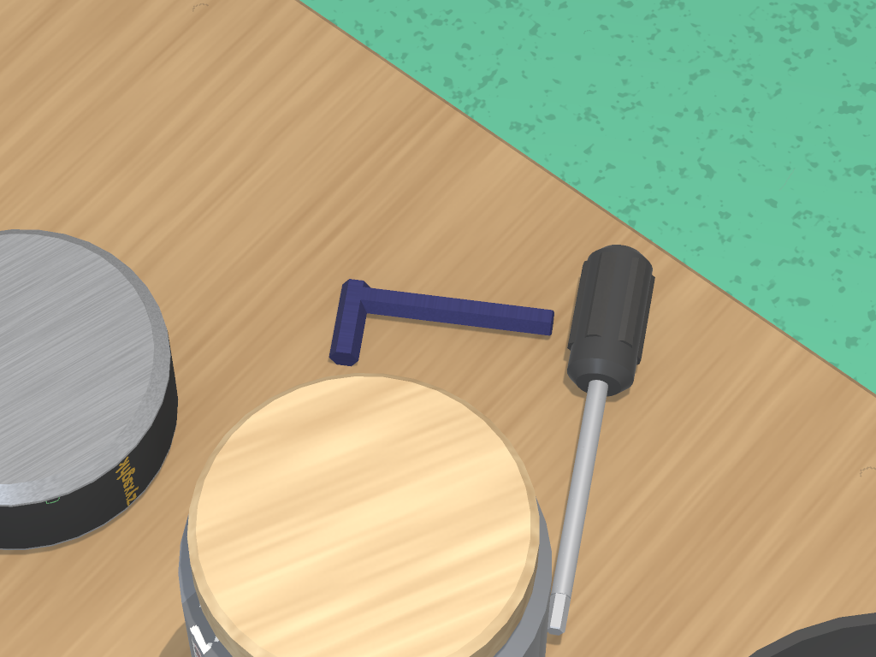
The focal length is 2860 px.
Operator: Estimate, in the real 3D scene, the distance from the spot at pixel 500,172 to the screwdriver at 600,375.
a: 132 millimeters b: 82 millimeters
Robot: b
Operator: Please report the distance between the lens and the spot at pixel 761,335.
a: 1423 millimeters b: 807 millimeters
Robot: b
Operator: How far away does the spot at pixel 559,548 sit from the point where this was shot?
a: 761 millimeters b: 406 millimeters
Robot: a
